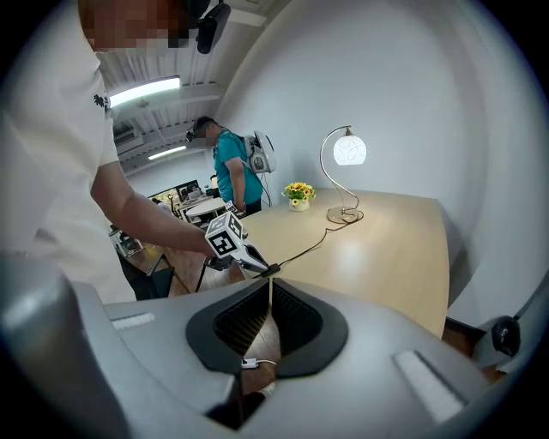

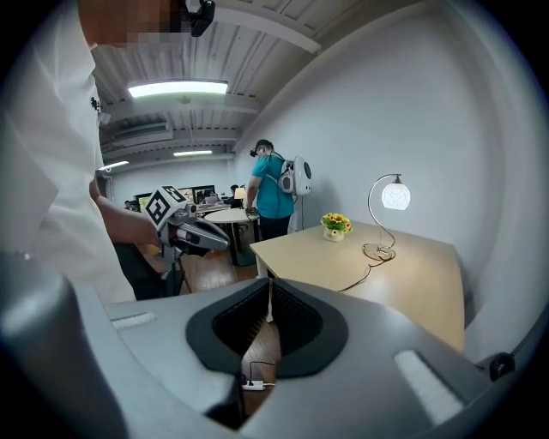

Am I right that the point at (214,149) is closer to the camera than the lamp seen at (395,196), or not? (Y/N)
N

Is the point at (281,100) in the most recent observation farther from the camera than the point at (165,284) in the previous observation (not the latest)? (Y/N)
Y

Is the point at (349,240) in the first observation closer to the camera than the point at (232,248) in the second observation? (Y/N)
Y

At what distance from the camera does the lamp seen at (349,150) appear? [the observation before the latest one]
15.6 in

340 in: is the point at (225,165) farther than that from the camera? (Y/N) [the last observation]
N

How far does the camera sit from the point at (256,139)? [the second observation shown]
101.2 in

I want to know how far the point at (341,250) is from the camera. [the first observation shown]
14.7 in

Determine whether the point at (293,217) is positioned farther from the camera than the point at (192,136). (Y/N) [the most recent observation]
N

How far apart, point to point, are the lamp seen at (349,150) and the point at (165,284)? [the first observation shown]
53.0 in

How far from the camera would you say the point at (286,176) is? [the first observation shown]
57.6 in

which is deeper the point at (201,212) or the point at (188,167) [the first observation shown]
The point at (188,167)

